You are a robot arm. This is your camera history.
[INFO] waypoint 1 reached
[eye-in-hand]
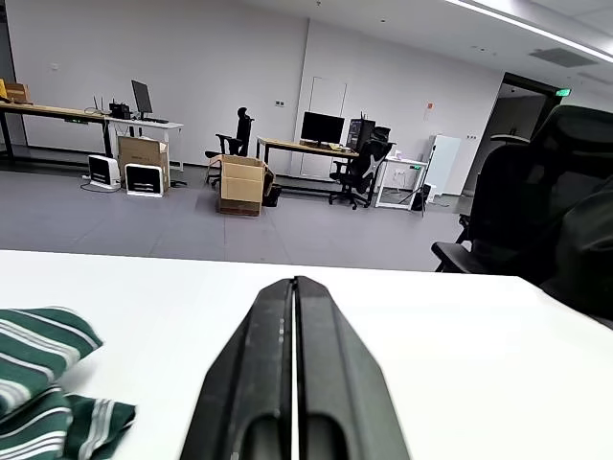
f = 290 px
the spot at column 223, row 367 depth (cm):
6.2
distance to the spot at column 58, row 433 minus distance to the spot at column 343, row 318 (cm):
9.5
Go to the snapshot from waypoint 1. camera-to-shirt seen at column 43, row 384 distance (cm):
18.5
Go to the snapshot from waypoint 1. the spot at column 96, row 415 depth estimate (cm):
18.6
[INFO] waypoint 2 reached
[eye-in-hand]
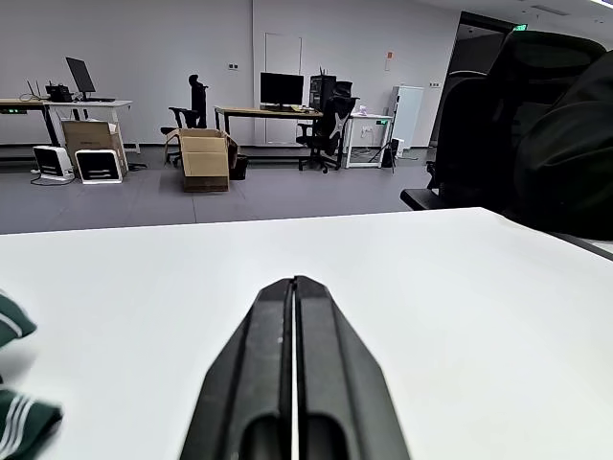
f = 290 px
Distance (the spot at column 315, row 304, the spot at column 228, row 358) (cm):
2.4
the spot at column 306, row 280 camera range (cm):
8.9
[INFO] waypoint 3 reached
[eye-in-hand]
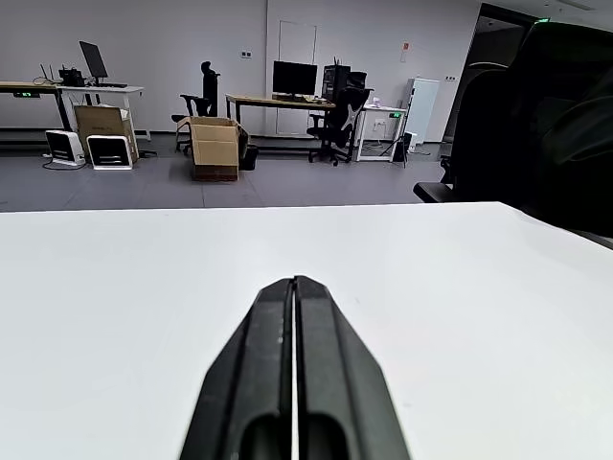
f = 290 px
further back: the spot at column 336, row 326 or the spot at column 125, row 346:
spot at column 125, row 346
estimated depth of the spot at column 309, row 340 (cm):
6.5
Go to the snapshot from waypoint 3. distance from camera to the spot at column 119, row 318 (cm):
21.7
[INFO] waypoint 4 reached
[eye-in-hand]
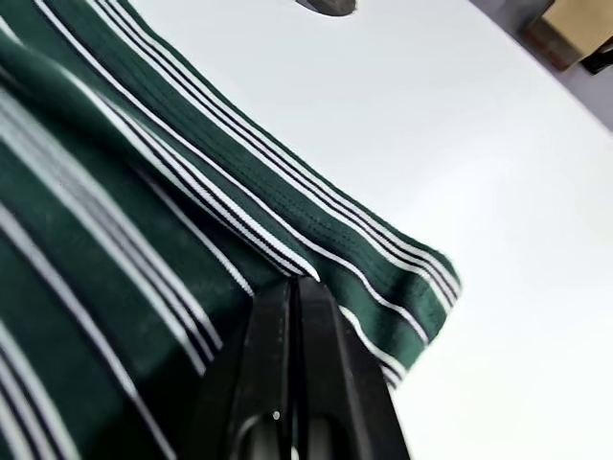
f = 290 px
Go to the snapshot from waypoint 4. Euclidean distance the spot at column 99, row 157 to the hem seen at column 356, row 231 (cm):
9.3
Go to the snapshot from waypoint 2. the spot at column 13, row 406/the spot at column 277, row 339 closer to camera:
spot at column 277, row 339
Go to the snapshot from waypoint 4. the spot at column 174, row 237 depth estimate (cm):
9.5
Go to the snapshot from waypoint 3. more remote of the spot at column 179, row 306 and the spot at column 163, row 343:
spot at column 179, row 306
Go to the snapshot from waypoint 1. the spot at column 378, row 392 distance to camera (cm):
5.9
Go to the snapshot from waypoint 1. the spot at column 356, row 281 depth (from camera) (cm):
44.3
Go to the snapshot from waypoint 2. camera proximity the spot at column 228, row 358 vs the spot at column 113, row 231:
spot at column 228, row 358
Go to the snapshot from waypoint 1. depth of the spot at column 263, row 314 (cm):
7.3
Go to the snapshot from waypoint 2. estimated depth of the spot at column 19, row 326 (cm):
20.2
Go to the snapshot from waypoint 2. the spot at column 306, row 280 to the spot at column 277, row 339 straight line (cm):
2.5
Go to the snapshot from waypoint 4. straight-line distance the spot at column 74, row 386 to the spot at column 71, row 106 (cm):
9.1
